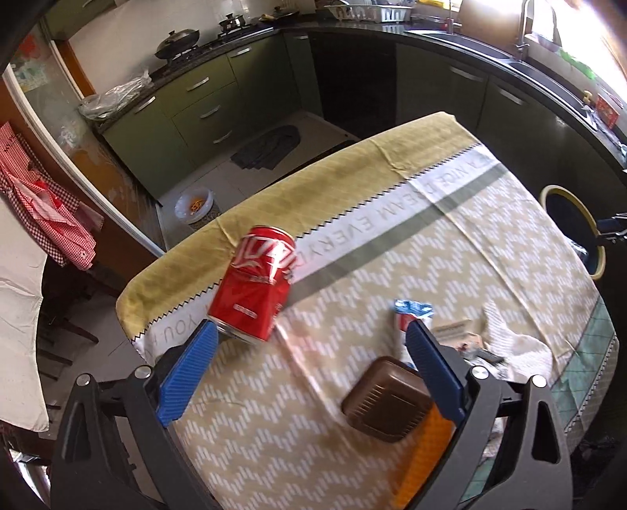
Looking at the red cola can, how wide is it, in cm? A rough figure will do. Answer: About 7 cm.
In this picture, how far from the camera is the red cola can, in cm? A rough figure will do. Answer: About 20 cm.
